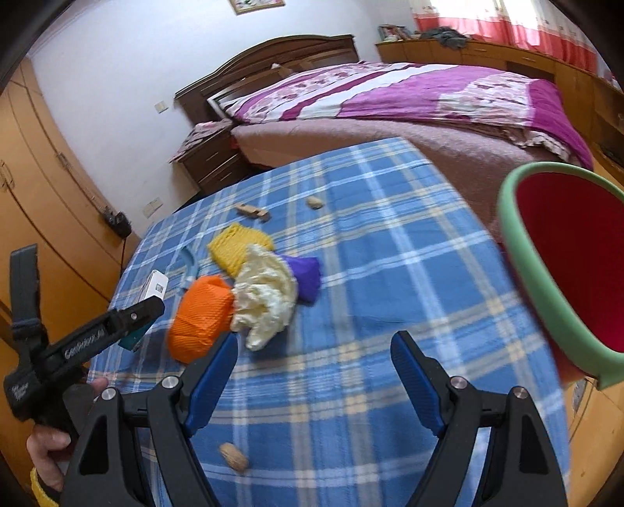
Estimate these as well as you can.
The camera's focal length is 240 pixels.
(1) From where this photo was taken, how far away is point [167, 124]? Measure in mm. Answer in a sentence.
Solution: From the lens, point [167, 124] is about 1360mm away.
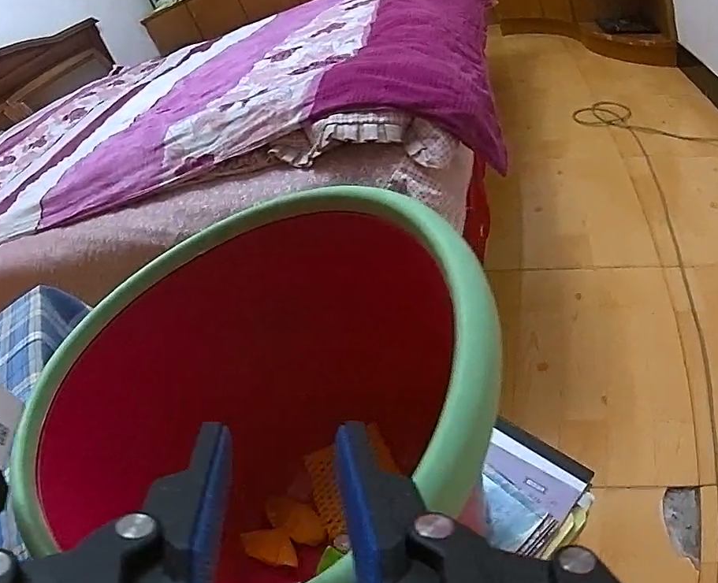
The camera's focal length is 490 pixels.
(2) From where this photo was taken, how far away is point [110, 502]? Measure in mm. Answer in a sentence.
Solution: From the lens, point [110, 502] is about 236mm away.
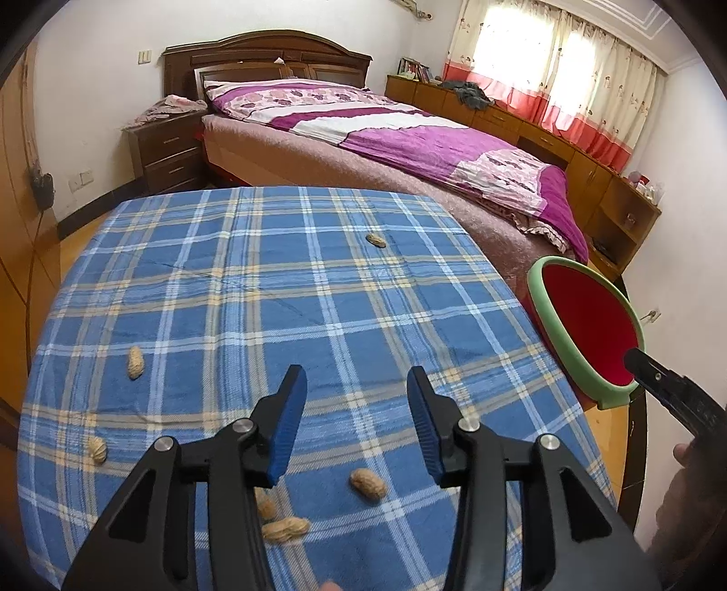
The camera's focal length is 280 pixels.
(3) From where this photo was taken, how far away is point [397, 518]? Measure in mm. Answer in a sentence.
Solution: From the lens, point [397, 518] is about 139mm away.
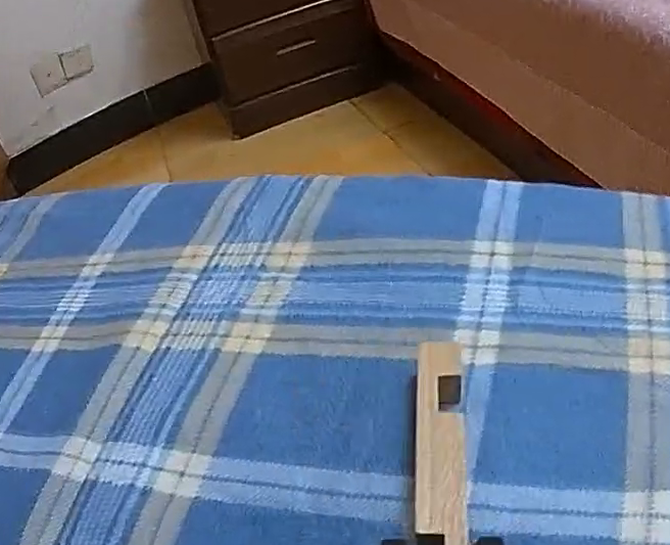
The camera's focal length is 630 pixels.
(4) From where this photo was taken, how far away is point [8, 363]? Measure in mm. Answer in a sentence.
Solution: From the lens, point [8, 363] is about 212mm away.
